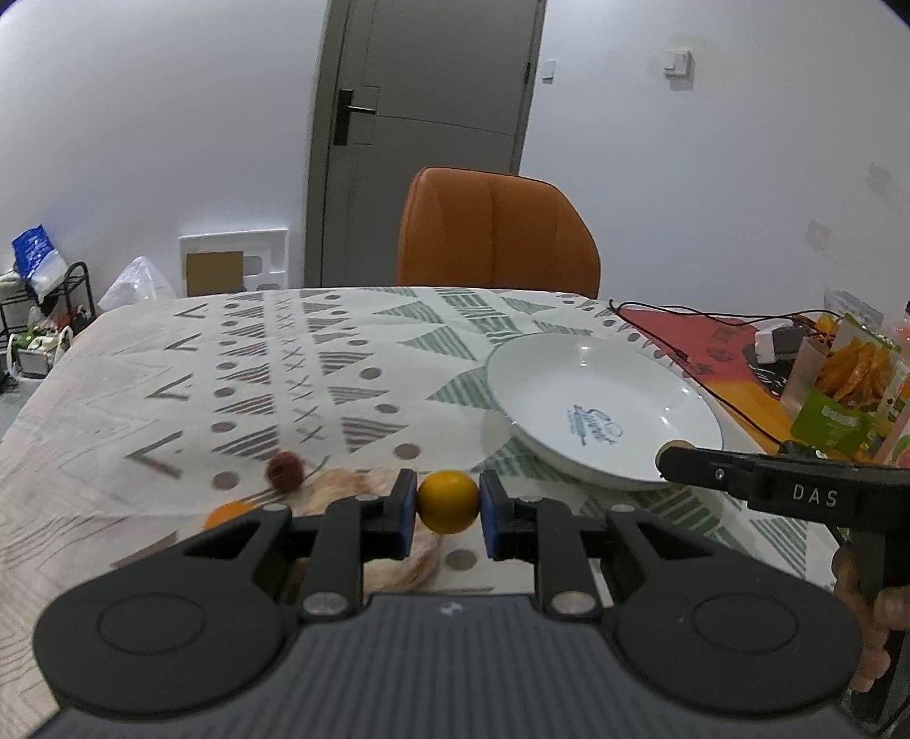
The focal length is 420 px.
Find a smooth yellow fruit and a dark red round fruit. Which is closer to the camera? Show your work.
Smooth yellow fruit: at (449, 499), depth ≈ 12.9 cm
Dark red round fruit: at (285, 471), depth ≈ 23.7 cm
Compare the depths: 12.9 < 23.7
Closer to the camera: smooth yellow fruit
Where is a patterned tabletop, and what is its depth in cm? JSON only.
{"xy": [256, 363], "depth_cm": 34.9}
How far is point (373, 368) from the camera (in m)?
0.36
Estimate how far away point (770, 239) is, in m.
0.71
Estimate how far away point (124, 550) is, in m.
0.17
